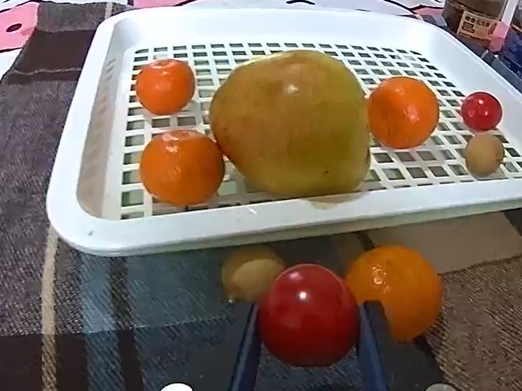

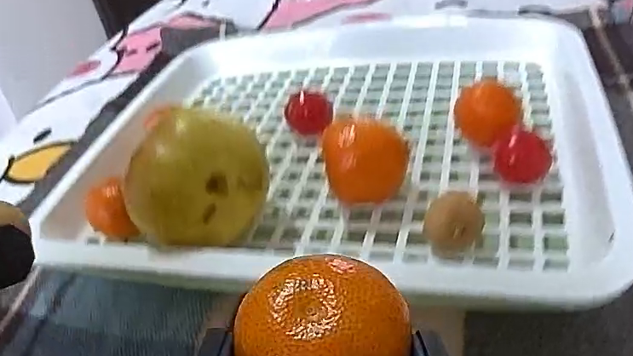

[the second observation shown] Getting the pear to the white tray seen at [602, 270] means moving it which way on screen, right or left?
right
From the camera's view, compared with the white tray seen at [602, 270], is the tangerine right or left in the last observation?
left
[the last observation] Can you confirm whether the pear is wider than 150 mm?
no
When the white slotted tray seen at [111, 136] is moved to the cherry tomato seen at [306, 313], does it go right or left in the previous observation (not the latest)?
right
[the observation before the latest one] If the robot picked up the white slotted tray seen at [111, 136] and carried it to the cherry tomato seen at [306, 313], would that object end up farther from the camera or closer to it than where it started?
closer
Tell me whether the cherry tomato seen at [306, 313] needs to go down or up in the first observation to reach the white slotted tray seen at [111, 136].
up
